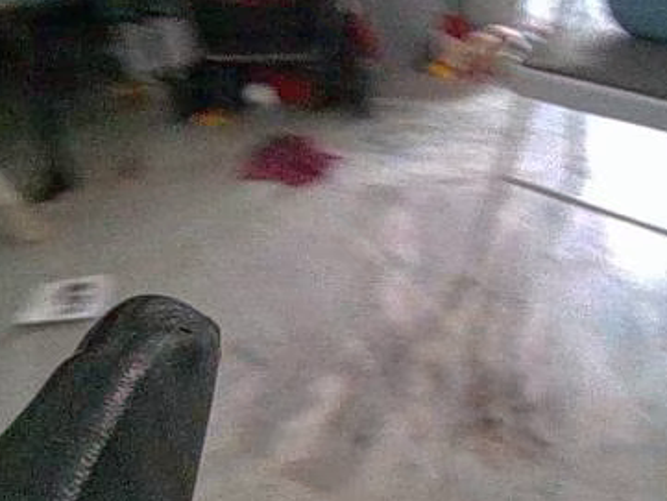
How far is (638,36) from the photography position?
117.2 centimetres

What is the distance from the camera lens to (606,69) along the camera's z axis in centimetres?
107.1

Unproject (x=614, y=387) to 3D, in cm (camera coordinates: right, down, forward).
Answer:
(43.1, 21.0, 110.7)

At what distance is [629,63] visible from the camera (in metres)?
1.085

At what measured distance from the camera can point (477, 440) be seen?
1049mm

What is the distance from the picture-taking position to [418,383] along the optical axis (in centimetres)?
115.3

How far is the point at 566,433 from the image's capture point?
41.03 inches

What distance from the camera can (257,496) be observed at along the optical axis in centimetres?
101.1

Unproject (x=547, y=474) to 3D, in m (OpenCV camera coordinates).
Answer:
(0.293, 0.306, 0.989)

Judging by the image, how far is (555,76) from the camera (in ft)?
3.504

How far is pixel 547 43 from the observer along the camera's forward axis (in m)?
1.162
